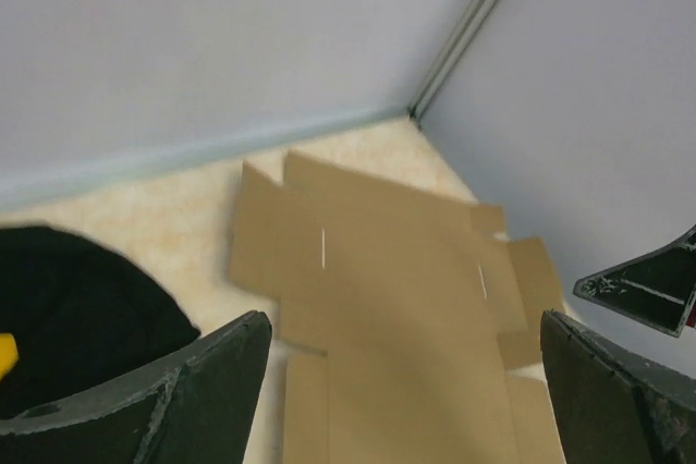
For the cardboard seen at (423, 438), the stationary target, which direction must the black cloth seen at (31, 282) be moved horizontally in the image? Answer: right
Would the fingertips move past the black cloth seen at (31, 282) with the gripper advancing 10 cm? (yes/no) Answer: no
